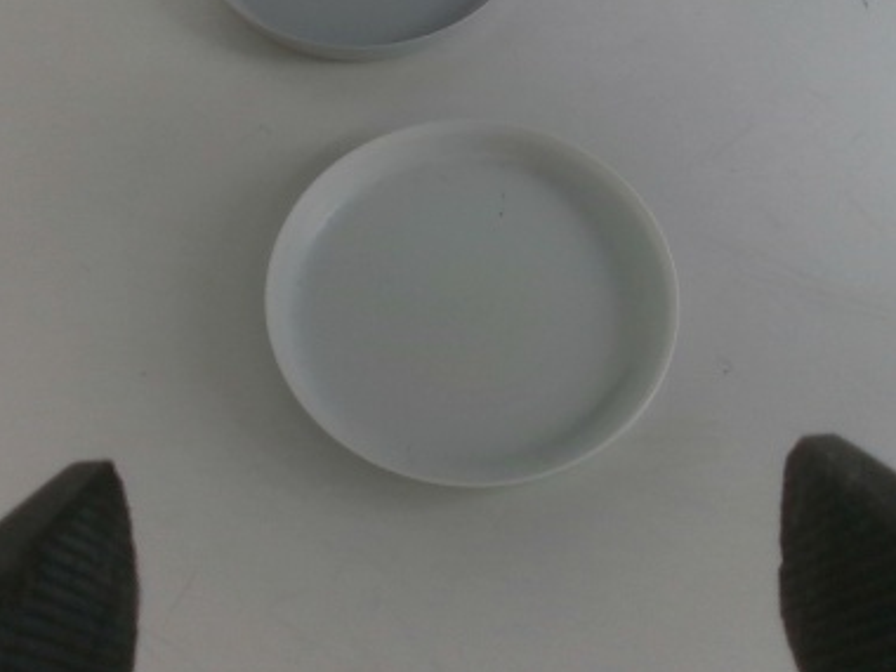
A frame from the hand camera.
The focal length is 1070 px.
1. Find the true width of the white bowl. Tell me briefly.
The white bowl: about 18.8cm.
